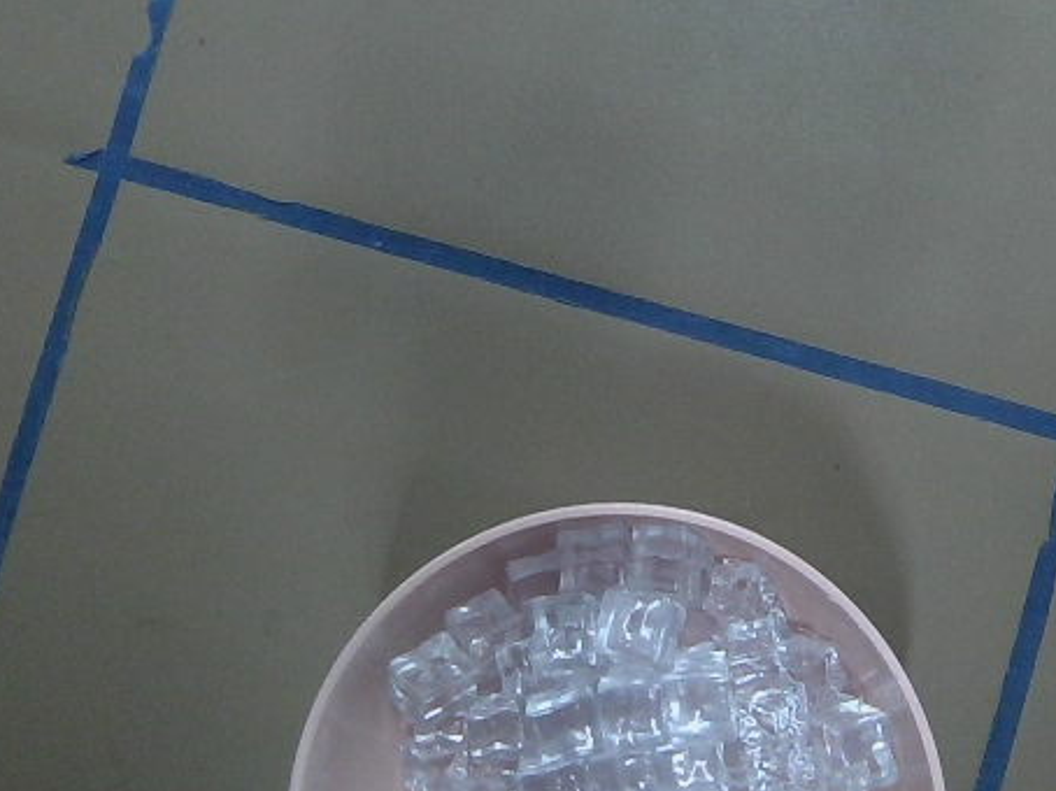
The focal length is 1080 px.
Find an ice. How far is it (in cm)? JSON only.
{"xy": [640, 626], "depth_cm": 36.1}
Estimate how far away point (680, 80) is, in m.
0.433
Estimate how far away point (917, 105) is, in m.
0.431
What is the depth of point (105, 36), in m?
0.439
